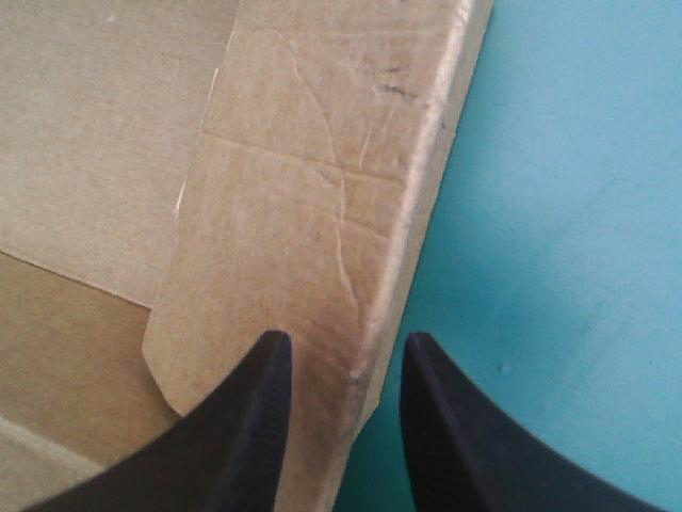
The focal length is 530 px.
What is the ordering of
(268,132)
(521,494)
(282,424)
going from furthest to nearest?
(268,132) → (282,424) → (521,494)

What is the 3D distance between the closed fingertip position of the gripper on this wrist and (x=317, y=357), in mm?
19

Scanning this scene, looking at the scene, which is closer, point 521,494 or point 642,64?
point 521,494

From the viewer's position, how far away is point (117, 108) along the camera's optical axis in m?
0.268

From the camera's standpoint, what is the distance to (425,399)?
9.5cm

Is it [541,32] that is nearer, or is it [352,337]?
[352,337]

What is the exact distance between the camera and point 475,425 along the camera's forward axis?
82mm

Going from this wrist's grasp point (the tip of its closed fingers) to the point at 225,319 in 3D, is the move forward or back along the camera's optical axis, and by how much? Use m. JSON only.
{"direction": "forward", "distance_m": 0.047}

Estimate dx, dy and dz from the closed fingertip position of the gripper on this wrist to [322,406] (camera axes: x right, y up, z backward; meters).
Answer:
(-0.006, -0.013, -0.013)

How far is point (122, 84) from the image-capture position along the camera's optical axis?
10.53 inches

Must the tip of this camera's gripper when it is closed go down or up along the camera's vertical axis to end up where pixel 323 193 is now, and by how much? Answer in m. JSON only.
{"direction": "up", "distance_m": 0.043}

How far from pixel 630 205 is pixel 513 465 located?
0.570 feet

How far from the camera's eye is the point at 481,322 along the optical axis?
225mm

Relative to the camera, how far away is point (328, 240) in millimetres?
145

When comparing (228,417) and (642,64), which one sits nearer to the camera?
(228,417)

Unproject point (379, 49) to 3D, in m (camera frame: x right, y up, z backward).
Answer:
(0.011, 0.049, -0.144)

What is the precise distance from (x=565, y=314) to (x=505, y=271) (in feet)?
0.094

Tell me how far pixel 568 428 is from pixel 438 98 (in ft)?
0.514

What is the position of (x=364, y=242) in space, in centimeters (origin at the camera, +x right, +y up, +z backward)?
(0.7, -0.3, -13.7)

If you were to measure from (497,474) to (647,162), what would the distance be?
18.4 cm

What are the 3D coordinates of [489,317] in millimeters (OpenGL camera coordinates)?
(64, -37, -225)

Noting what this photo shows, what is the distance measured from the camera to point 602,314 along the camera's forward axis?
0.699ft

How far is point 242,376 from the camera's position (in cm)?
9.5

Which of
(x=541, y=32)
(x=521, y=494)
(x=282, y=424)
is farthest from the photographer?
(x=541, y=32)

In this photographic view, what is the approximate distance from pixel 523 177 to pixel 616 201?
36 millimetres

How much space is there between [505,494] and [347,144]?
0.102m

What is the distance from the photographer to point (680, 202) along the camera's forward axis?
0.207 m
